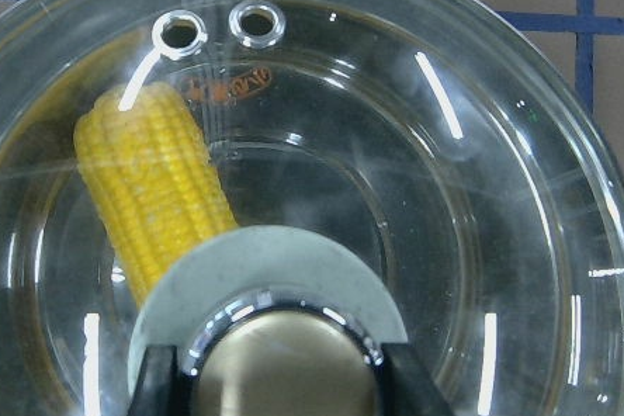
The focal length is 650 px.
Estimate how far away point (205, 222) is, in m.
0.238
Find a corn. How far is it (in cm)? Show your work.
Position in the image: (158, 189)
Endpoints: (97, 210), (209, 162)
Size in the image = sqrt((209 - 97)^2 + (210 - 162)^2) = 122 px
Physical size: about 4.7 cm
Distance = focal length * physical size / size in the image = 650 * 4.7 / 122 = 25.0 cm
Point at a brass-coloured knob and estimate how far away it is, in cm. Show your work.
Position in the image: (271, 371)
Endpoints: (193, 396), (378, 396)
Size in the image = 378 - 193 = 185 px
Physical size: about 3.8 cm
Distance = focal length * physical size / size in the image = 650 * 3.8 / 185 = 13.4 cm
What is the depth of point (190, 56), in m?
0.227
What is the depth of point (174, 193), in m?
0.238
